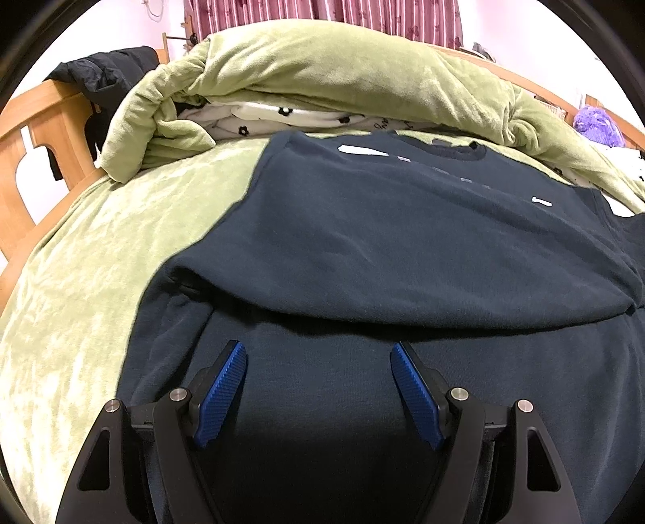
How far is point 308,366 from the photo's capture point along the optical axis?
0.11m

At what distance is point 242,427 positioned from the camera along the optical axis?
0.303 feet

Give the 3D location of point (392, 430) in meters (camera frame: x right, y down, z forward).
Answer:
(0.032, 0.064, 0.088)

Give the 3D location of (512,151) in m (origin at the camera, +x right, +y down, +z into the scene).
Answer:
(0.393, -0.262, 0.335)

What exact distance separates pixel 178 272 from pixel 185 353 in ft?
0.15

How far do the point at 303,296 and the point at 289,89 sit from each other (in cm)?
38.7

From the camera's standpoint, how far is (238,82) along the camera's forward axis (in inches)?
12.42

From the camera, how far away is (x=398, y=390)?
0.10m

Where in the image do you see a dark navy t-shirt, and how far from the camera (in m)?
[403, 241], 0.156 m

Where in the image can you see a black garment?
(108,72)

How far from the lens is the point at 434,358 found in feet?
0.35

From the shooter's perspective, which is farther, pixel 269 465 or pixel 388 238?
pixel 388 238

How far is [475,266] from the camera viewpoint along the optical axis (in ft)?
0.46

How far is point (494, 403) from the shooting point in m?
0.08

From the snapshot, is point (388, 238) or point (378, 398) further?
point (388, 238)

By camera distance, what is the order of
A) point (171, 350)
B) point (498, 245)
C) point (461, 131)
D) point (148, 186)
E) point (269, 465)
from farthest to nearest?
point (461, 131) > point (148, 186) > point (498, 245) > point (171, 350) > point (269, 465)

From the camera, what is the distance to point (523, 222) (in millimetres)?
165

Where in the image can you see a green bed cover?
[100,282]

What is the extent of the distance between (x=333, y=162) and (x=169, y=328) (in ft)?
0.66

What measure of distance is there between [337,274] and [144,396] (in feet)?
0.40

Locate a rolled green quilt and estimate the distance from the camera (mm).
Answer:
(322, 68), 286 mm
